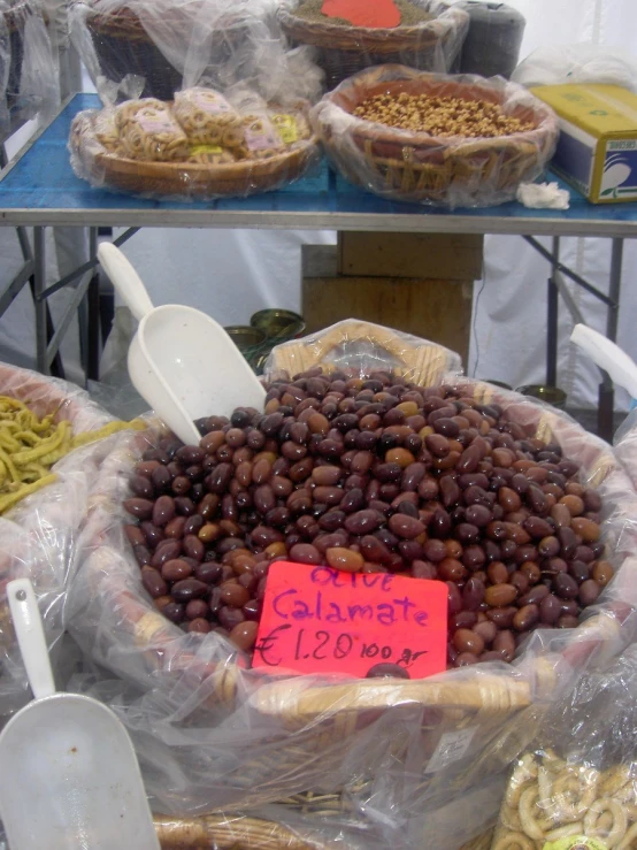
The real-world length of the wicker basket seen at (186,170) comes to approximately 336 millimeters.
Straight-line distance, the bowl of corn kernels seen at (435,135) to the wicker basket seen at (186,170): 373 millimeters.
